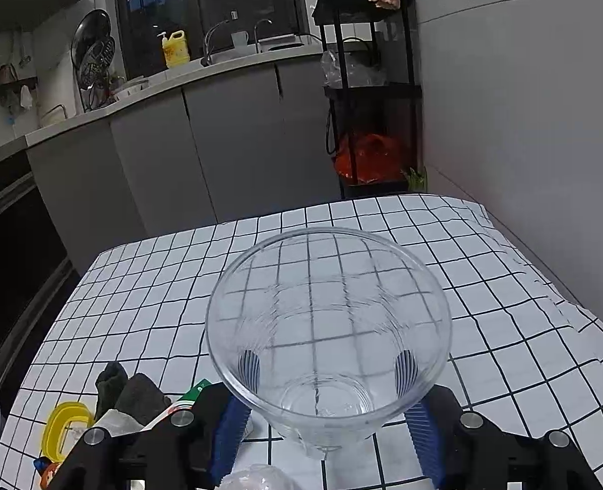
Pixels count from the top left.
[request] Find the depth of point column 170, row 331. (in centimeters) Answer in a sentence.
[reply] It's about 32.6 centimetres away.
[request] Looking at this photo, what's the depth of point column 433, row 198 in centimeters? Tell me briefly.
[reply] Roughly 49.3 centimetres from the viewpoint.
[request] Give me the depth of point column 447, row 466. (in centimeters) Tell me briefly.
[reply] Around 5.1 centimetres.
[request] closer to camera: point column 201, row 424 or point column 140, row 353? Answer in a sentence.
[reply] Pretty sure it's point column 201, row 424.
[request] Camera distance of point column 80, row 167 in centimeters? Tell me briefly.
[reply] About 87.6 centimetres.
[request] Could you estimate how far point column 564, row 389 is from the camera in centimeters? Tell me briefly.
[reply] Estimated at 16.7 centimetres.
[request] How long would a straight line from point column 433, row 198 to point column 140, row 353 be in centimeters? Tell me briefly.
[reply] Estimated: 49.3 centimetres.
